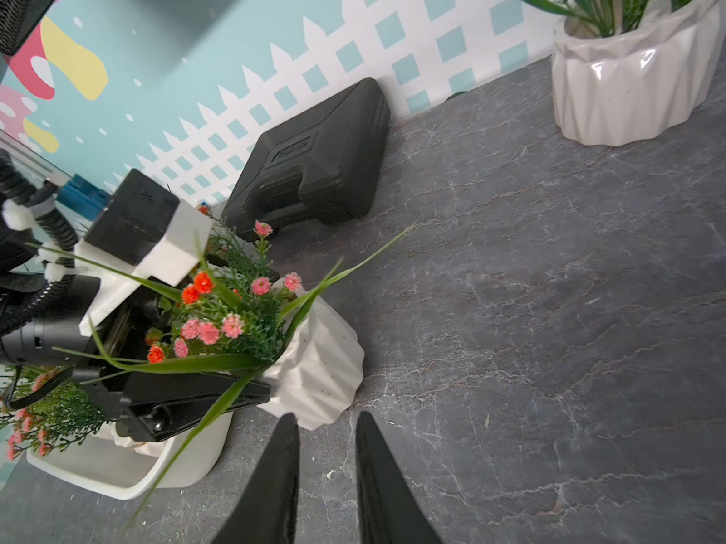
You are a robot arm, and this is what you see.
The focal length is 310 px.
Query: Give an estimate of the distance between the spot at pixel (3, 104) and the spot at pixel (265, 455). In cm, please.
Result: 94.3cm
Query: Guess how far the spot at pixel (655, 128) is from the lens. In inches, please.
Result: 9.7in
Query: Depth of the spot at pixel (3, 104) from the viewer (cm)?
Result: 54.5cm
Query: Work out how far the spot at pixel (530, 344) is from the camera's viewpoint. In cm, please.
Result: 22.2cm
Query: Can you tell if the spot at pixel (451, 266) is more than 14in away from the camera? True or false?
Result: false
